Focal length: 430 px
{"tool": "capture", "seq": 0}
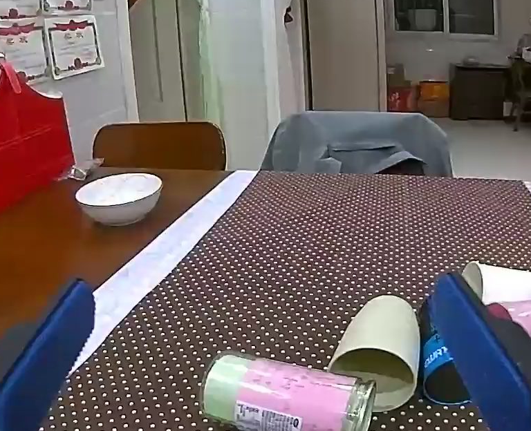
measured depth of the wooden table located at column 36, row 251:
65.7cm
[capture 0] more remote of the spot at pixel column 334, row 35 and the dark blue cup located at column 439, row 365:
The spot at pixel column 334, row 35
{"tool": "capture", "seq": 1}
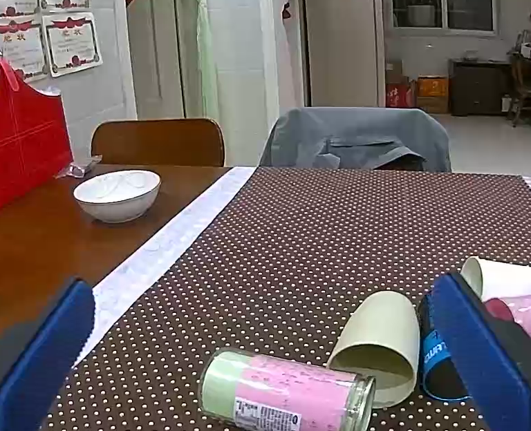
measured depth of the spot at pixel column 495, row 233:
60.8cm
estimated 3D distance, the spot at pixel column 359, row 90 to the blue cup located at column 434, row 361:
375.3cm
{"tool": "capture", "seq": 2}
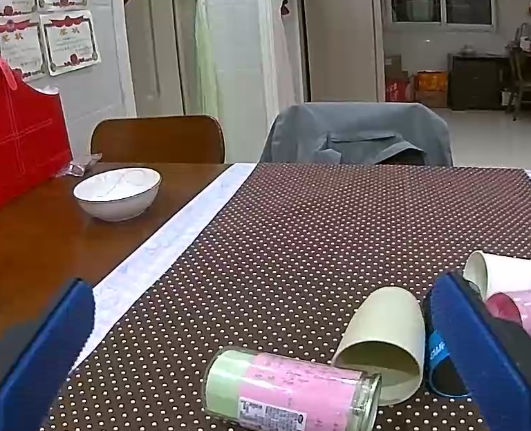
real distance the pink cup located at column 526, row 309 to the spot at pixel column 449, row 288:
32.2cm
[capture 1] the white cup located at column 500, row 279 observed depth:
40.3cm
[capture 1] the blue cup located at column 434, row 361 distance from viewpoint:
33.1cm
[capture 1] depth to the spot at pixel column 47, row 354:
8.5cm
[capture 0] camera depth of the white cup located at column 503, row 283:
40.6cm
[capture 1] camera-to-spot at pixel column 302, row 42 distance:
364.8cm
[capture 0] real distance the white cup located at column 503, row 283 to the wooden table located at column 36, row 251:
69.4cm
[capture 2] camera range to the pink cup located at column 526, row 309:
34.7cm
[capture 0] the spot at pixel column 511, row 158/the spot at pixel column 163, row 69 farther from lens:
The spot at pixel column 511, row 158
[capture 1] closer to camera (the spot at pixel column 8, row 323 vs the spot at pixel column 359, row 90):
The spot at pixel column 8, row 323
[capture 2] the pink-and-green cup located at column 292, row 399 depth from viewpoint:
29.6cm
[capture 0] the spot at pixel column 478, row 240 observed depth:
61.0cm
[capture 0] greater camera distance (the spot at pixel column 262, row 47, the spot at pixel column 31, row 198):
The spot at pixel column 262, row 47
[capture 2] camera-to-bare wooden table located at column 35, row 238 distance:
68.3cm
